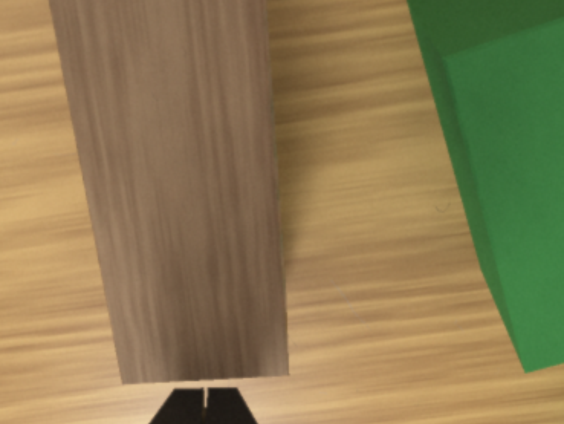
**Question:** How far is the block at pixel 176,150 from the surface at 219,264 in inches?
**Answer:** 1 inch

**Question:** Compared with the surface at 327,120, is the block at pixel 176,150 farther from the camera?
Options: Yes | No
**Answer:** No

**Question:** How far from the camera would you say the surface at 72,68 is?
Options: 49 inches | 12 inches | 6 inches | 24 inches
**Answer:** 6 inches

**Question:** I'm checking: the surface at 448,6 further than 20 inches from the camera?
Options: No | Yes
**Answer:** No

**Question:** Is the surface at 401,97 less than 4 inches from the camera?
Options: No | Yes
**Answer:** No

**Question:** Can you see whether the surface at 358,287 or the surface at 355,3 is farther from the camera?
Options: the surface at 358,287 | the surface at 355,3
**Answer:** the surface at 358,287

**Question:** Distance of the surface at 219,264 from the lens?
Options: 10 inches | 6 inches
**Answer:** 6 inches

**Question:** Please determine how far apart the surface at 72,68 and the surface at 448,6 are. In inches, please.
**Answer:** 3 inches

